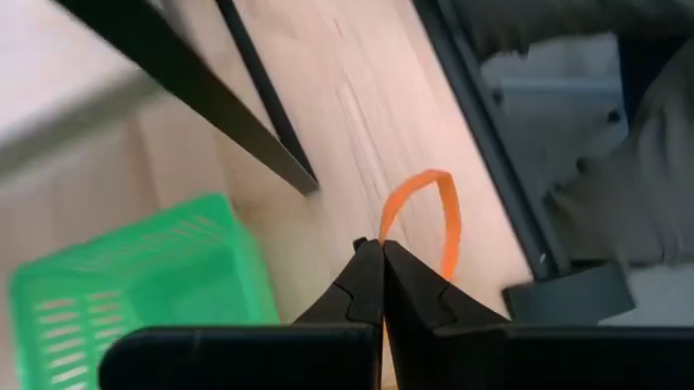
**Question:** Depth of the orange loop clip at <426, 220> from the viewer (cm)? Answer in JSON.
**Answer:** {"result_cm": 20.0}

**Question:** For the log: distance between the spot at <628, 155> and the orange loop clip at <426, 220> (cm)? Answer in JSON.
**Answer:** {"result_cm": 36.7}

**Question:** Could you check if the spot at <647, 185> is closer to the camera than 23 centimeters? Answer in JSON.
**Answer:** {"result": false}

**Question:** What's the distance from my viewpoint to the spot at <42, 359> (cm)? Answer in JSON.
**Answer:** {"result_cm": 16.8}

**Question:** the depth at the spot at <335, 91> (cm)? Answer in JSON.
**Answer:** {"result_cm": 22.1}

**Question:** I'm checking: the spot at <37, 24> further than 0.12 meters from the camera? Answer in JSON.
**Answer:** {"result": true}

